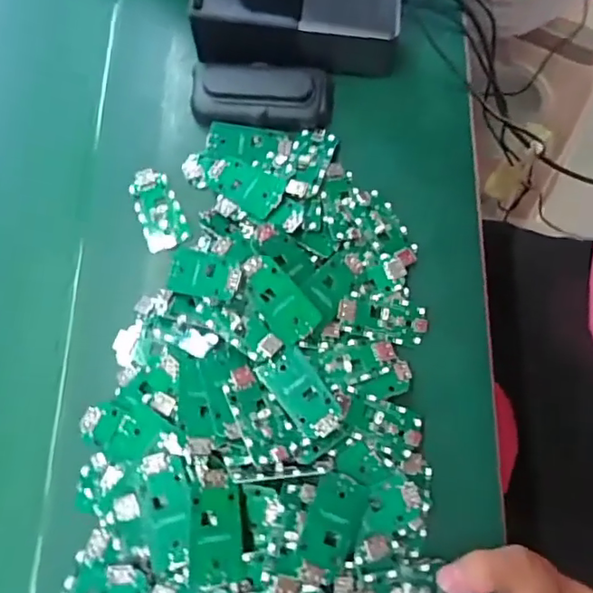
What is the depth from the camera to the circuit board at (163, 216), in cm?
42.0
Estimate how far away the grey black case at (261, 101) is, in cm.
44.1
